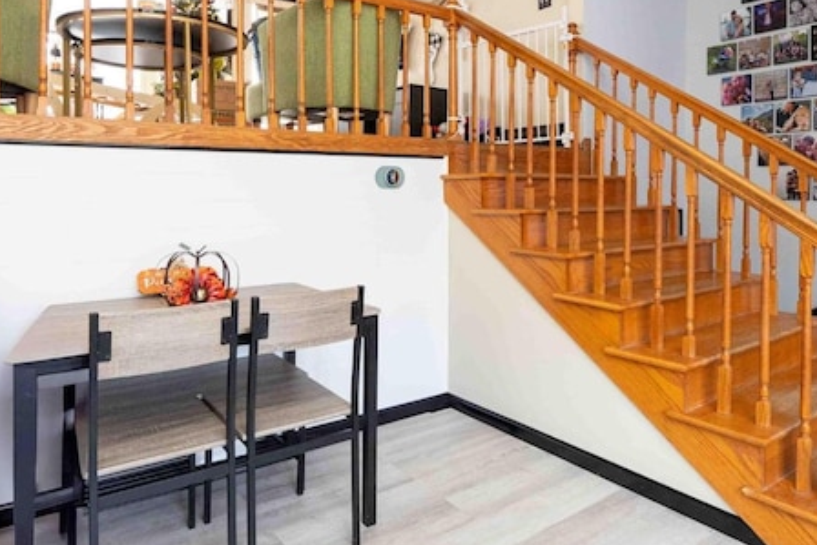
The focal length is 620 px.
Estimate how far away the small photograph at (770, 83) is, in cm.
406.2
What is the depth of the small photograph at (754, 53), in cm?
412.5
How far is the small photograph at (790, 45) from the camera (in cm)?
395.3
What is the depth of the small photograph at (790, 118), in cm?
396.1
